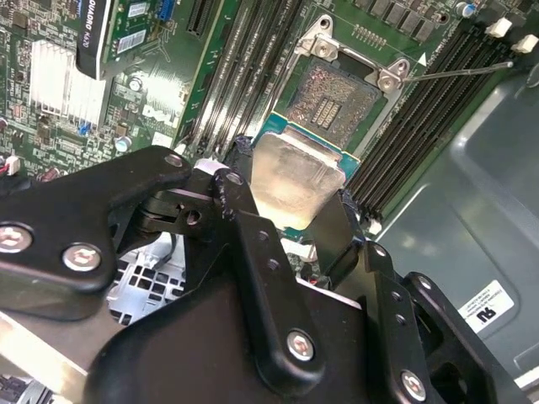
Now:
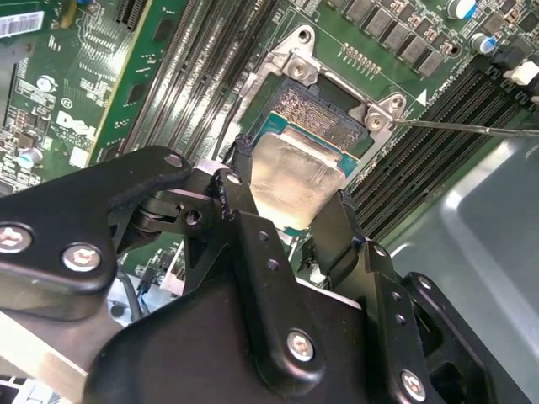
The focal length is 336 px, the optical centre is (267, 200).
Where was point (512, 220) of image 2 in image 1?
[506, 146]
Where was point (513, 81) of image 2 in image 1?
[492, 35]
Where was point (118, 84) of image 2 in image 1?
[197, 73]
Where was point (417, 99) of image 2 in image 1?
[418, 61]
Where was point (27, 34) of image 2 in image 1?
[136, 46]
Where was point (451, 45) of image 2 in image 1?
[440, 15]
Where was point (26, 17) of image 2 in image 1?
[139, 34]
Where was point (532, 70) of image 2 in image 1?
[505, 24]
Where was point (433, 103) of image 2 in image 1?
[432, 63]
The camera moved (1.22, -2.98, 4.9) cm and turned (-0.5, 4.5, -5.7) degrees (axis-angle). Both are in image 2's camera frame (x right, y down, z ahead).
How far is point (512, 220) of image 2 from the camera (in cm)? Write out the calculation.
Match in image 1: (506, 146)
Lens distortion: small
With the camera's turn undone = (506, 146) rotated by (0.5, -4.5, 5.7) degrees = (473, 167)
Disparity in y = 167 - 220 = -53 px
Pixels from centre = 167 - 200 = -33 px
Depth = (focal length * move down - pixels from centre * move ahead) / disparity = (336 * (-2.98) - (-33) * 4.9) / (-53) = (-1001.28 - (-161.7)) / (-53) = -839.58 / (-53) = 15.8 cm
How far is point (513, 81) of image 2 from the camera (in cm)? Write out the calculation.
Match in image 1: (492, 35)
Lens distortion: small
With the camera's turn undone = (492, 35) rotated by (0.5, -4.5, 5.7) degrees = (471, 60)
Disparity in x = 471 - 513 = -42 px
Pixels from centre = 471 - 267 = 204 px
Depth = (focal length * move right - pixels from centre * move ahead) / disparity = (336 * 1.22 - 204 * 4.9) / (-42) = (409.92 - 999.6) / (-42) = -589.68 / (-42) = 14.0 cm
